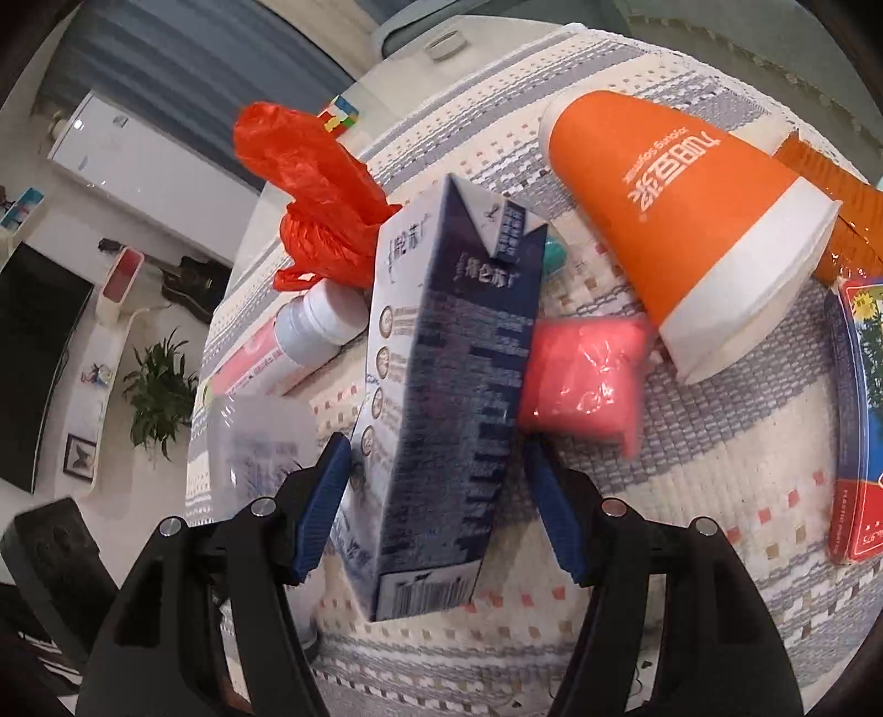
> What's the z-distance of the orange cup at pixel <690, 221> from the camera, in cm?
7.1 centimetres
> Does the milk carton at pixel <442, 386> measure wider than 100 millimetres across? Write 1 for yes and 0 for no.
0
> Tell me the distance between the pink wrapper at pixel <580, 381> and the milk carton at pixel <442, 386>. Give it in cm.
4.2 centimetres
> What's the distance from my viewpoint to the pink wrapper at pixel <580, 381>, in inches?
3.8 inches
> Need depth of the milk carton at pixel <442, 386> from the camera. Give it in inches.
3.5 inches
